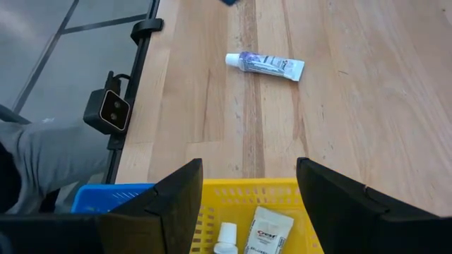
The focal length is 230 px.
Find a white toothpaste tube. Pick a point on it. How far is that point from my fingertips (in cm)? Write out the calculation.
Where the fingertips would meet: pixel (248, 167), depth ≈ 10.9 cm
White toothpaste tube: pixel (250, 62), depth ≈ 29.3 cm
Ahead = object depth - fingertip depth = 29.3 - 10.9 = 18.4 cm
Right of the fingertips ≈ 2.0 cm
Down from the fingertips ≈ -10.3 cm
Total distance = √(ahead² + right² + down²) = √(18.4² + 2.0² + (-10.3)²) = 21.2 cm
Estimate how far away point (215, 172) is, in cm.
25.8
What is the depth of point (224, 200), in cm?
22.1
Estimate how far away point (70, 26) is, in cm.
205.5
